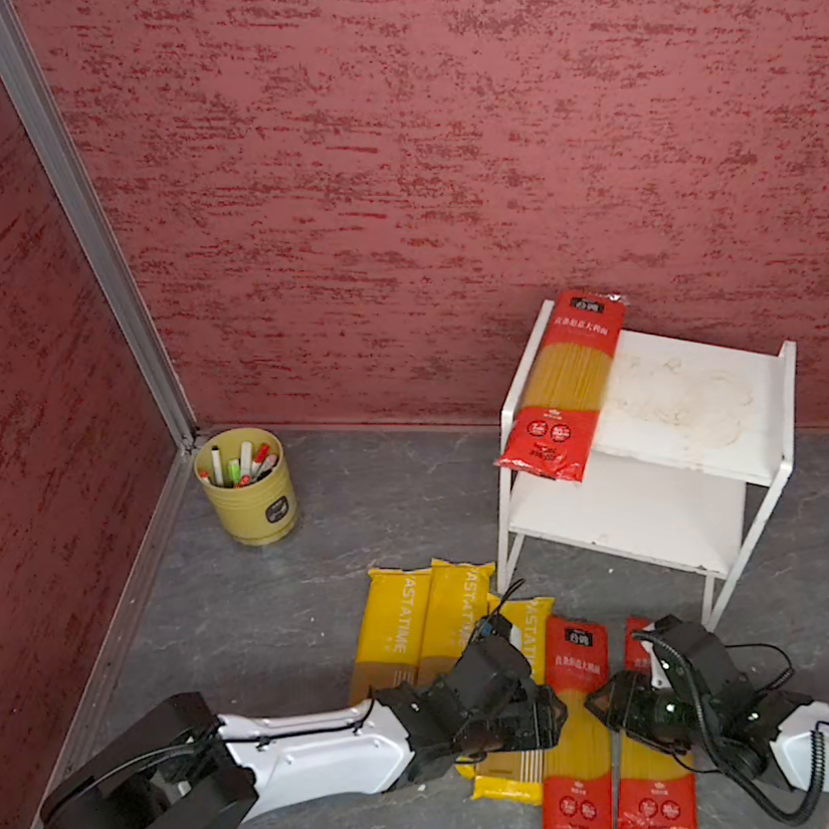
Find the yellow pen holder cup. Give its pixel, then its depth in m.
(243, 471), 1.030 m
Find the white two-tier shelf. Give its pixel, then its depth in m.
(692, 454), 0.758 m
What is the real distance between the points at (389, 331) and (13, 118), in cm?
50.9
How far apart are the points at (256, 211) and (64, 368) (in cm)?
31.9
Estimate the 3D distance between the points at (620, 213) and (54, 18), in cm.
67.6
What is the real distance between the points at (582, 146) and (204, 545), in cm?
76.3
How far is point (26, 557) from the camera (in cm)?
85.8
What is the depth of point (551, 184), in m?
0.919
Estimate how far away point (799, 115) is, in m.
0.863
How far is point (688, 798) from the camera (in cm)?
83.9
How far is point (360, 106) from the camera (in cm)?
85.2
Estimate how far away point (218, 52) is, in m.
0.813
